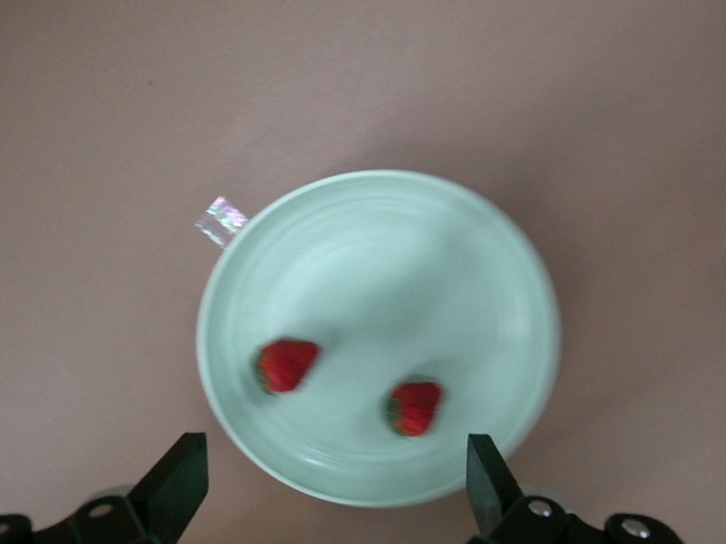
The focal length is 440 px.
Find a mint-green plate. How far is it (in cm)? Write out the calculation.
Pixel: (394, 269)
Edge pixels: (234, 441), (520, 234)
Size in pixels = √((520 - 234)² + (441 - 234)²) = 353 px
Physical size ≈ 19.7 cm
Distance = focal length · physical size / size in pixels = 440 · 19.7 / 353 = 24.6 cm
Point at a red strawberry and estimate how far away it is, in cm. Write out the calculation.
Pixel: (284, 363)
Edge pixels: (269, 391), (295, 341)
Size in pixels = √((295 - 269)² + (391 - 341)²) = 56 px
Physical size ≈ 3.2 cm
Distance = focal length · physical size / size in pixels = 440 · 3.2 / 56 = 25.1 cm
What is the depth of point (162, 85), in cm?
23.6
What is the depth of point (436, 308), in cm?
26.0
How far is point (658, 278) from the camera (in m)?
0.26
